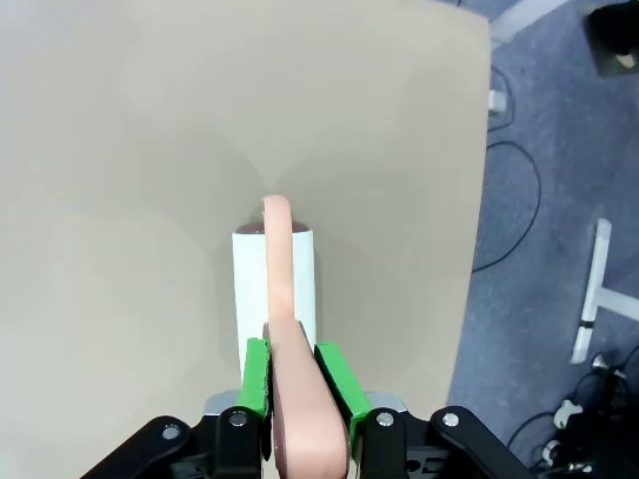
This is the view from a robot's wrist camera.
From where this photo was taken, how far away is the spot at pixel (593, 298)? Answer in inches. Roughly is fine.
~46 inches.
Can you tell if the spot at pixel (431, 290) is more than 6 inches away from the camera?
Yes.
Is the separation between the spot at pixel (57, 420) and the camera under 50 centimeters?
Yes.
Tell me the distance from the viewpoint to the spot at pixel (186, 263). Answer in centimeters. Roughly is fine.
~26 centimeters.
